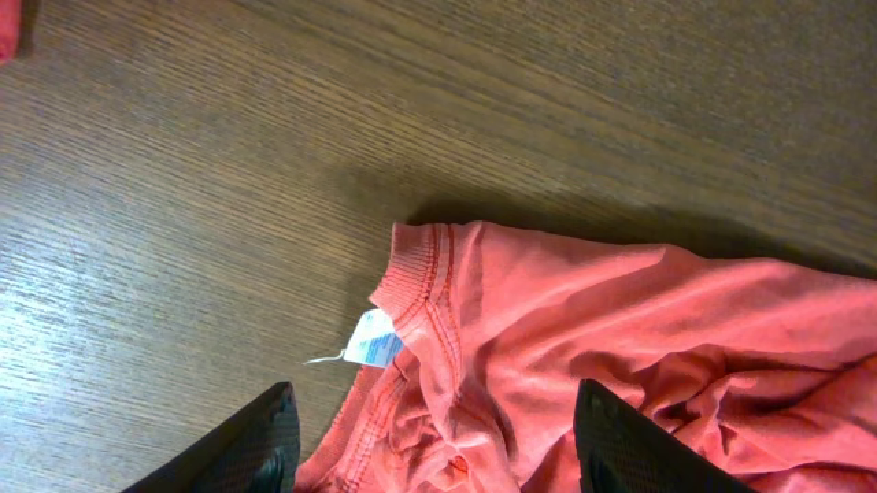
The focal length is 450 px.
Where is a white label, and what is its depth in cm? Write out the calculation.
Location: (373, 349)
Edge pixels: (354, 330), (398, 352)
Size in pixels = √((398 - 354)² + (352 - 330)²) = 49 px
Actual size ≈ 2.2 cm
Depth = focal length × actual size / size in pixels = 450 × 2.2 / 49 = 20.2 cm
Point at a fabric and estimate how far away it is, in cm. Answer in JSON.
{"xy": [729, 343], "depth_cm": 19.8}
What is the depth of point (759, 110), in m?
0.191
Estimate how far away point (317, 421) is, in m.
0.209
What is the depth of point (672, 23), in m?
0.178
